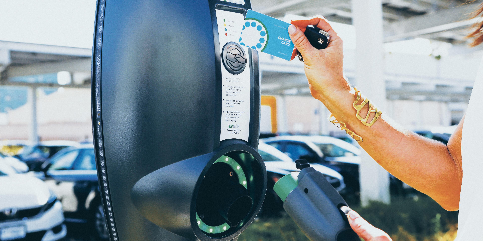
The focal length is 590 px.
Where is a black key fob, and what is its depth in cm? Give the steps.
Location: (315, 38)
Edge pixels: (298, 57), (323, 31)
Size in the image = sqrt((323 - 298)^2 + (57 - 31)^2) = 36 px
Physical size: about 5.5 cm
Distance = focal length * physical size / size in the image = 590 * 5.5 / 36 = 90.1 cm
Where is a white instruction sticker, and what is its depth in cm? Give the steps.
Location: (233, 77)
Edge pixels: (230, 11), (237, 138)
Size in the image = sqrt((237 - 230)^2 + (138 - 11)^2) = 127 px
Physical size: about 19.6 cm
Distance = focal length * physical size / size in the image = 590 * 19.6 / 127 = 91.1 cm
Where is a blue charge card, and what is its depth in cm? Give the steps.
Location: (266, 35)
Edge pixels: (245, 22), (293, 51)
Size in the image = sqrt((293 - 245)^2 + (51 - 22)^2) = 56 px
Physical size: about 8.5 cm
Distance = focal length * physical size / size in the image = 590 * 8.5 / 56 = 89.6 cm
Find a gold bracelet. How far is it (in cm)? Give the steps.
Location: (368, 113)
Edge pixels: (354, 87), (374, 123)
Size in the image = sqrt((374 - 354)^2 + (123 - 87)^2) = 41 px
Physical size: about 6.6 cm
Distance = focal length * physical size / size in the image = 590 * 6.6 / 41 = 95.0 cm
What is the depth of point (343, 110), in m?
0.95
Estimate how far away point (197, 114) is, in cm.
87.0
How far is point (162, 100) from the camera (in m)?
0.86
